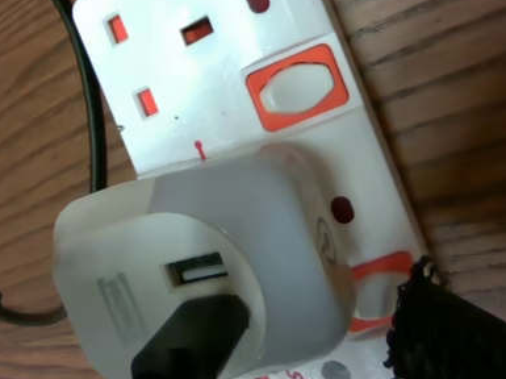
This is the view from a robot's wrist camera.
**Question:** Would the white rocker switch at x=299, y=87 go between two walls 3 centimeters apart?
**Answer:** yep

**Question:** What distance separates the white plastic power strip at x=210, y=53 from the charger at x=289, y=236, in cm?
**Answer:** Best guess: 5.2 centimeters.

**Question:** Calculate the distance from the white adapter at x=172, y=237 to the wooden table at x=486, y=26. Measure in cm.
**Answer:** My estimate is 9.1 centimeters.

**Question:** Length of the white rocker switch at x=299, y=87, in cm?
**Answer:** Around 1.6 centimeters, longest side.

